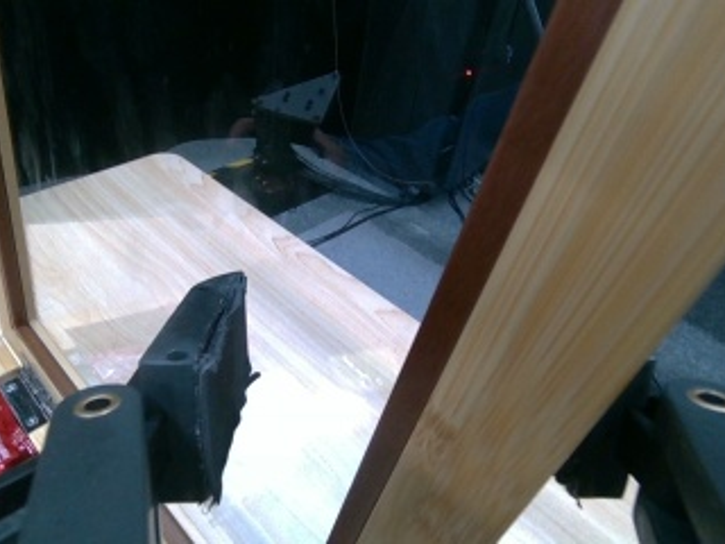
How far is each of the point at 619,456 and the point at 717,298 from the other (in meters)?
1.825

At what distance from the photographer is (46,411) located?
0.213 meters

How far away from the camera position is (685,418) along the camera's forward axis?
65mm

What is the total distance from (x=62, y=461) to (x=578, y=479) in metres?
0.073

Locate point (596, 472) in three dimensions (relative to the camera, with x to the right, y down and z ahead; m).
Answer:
(0.036, 0.031, 0.078)

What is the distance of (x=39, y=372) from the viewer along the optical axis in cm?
22.4

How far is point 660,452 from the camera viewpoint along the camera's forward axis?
6.9 cm

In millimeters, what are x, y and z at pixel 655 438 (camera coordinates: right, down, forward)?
(40, 23, 70)

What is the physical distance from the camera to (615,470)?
0.078m

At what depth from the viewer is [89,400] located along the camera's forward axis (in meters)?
0.065

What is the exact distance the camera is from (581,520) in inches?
11.71

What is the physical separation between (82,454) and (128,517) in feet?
0.040

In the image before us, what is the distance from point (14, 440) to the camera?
0.216m

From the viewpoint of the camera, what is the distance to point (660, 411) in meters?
0.070

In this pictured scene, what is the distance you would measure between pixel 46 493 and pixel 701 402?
81 mm

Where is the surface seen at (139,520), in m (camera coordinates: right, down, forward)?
(-0.023, 0.025, 0.049)
